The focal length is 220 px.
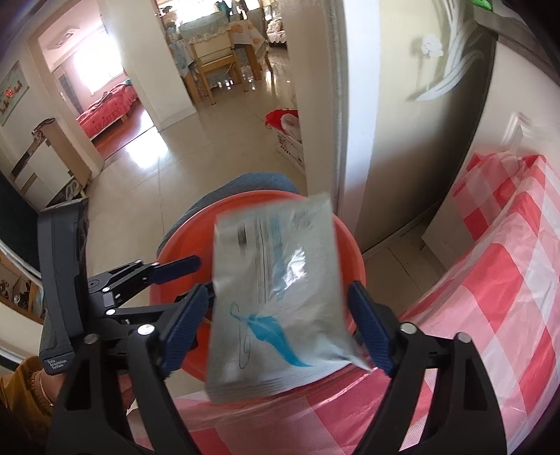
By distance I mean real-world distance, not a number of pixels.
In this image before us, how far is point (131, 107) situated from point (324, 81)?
12.943ft

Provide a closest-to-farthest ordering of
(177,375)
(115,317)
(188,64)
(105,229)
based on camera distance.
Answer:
(115,317) → (177,375) → (105,229) → (188,64)

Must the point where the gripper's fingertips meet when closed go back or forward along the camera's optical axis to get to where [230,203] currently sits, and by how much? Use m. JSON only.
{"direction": "forward", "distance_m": 0.117}

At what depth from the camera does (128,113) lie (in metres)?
2.487

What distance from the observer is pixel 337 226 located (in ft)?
0.684

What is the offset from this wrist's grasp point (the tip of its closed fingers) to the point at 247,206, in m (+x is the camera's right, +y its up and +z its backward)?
(-0.036, 0.062, -0.123)

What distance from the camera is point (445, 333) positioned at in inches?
3.20

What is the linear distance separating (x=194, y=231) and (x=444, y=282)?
29.4cm

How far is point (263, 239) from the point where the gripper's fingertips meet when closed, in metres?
0.036

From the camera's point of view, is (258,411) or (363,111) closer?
(258,411)

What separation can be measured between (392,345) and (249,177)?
0.925 ft

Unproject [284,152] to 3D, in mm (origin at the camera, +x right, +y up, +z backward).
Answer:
(39, 386, -1052)

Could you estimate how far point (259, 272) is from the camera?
0.135m

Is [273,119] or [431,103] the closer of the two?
[431,103]

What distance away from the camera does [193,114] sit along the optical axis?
174.7cm

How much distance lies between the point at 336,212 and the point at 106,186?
6.238ft

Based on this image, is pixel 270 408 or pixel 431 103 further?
pixel 431 103

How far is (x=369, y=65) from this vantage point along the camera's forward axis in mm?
163

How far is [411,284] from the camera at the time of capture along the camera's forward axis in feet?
1.924

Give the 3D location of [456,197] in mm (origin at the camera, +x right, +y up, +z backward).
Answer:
(407, 69, -356)

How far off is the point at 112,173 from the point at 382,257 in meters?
2.133

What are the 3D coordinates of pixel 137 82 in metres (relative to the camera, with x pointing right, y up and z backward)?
(-1.267, 1.326, -1.296)

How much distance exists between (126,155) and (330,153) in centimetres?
210.4

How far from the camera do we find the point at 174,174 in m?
1.206

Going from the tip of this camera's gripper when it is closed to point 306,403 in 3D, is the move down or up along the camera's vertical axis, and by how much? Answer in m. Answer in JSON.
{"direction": "down", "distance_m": 0.053}

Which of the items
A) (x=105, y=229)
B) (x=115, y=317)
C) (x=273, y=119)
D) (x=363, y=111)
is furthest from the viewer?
(x=105, y=229)

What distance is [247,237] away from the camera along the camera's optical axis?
0.153 meters
